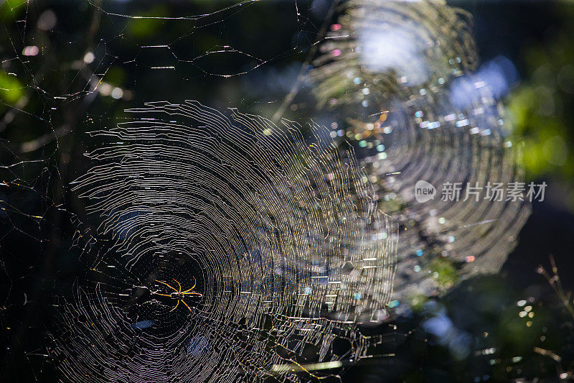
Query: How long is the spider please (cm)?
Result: I'd guess 6.0 centimeters.
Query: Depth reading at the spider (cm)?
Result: It's about 51.3 centimeters away.
